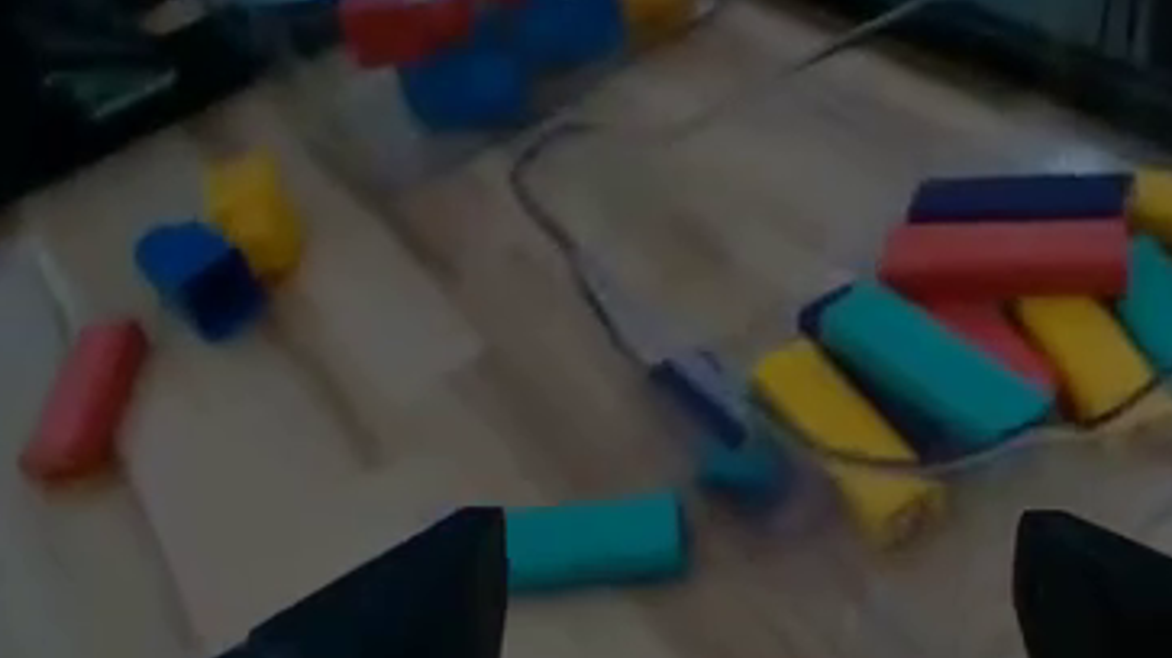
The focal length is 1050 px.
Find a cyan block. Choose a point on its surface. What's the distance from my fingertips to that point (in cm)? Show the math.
Where the fingertips would meet: pixel (773, 546), depth ~ 10.9 cm
Cyan block: pixel (592, 543), depth ~ 31.1 cm
Ahead = object depth - fingertip depth = 31.1 - 10.9 = 20.2 cm
Right of the fingertips ~ -3.4 cm
Down from the fingertips ~ 3.3 cm
Total distance = sqrt(ahead**2 + right**2 + down**2) = sqrt(20.2**2 + (-3.4)**2 + 3.3**2) = 20.7 cm
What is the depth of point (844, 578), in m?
0.302
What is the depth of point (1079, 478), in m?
0.311
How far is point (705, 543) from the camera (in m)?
0.320
